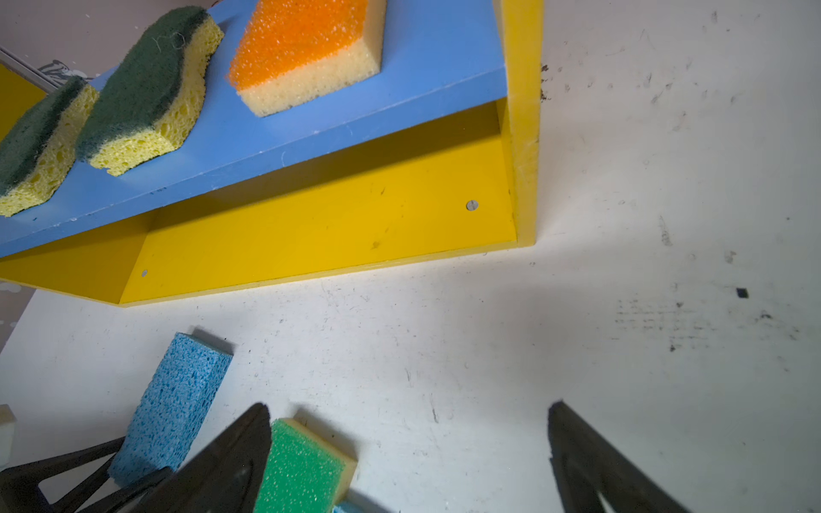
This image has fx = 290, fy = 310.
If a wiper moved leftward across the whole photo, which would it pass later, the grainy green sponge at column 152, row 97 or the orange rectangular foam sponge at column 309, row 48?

The grainy green sponge

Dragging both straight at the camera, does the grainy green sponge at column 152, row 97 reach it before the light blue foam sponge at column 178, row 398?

Yes

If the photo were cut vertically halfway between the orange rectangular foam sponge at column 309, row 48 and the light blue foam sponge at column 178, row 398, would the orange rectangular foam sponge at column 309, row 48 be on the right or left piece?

Right

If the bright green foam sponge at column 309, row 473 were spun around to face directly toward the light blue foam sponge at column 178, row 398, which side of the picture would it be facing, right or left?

Left

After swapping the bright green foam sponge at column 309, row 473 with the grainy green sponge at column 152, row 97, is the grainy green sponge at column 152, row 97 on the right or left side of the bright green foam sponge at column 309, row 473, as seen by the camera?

Right

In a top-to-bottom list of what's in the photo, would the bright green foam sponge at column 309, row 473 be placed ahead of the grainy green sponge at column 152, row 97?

No

